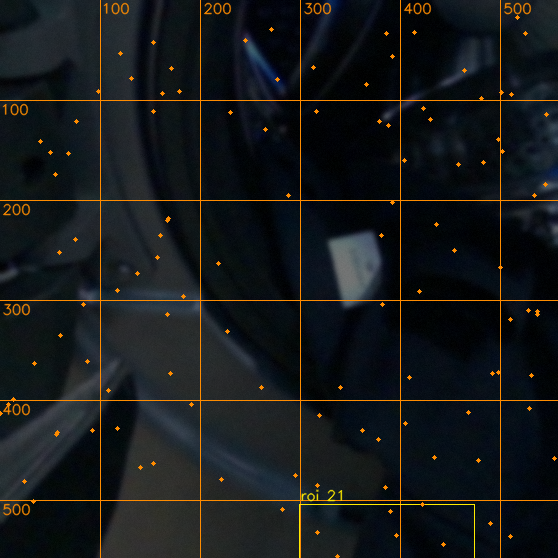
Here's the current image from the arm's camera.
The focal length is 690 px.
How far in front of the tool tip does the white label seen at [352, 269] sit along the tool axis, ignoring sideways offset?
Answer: 227 mm
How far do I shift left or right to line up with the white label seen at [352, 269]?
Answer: left: 7 mm
